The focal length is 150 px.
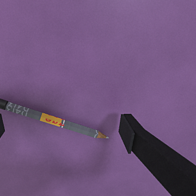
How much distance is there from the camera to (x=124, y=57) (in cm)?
11.7

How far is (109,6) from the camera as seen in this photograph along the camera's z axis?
101 mm

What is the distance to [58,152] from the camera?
14.6cm

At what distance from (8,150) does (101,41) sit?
0.435 ft

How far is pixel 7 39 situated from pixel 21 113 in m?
0.057

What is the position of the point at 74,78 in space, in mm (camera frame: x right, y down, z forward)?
(-19, -16, 117)

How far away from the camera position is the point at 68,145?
0.471 ft

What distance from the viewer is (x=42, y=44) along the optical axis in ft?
0.338

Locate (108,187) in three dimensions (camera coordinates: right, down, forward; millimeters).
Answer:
(11, 101, 175)

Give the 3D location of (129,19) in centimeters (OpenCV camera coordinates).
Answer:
(2.0, -5.3, 10.7)

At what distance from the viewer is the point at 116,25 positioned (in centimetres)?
10.7

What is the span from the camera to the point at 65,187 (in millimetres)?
168

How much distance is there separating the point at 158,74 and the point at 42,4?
0.098 metres

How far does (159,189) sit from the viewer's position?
187 millimetres

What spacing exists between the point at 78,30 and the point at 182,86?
0.093 metres

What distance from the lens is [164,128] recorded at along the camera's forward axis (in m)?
0.150
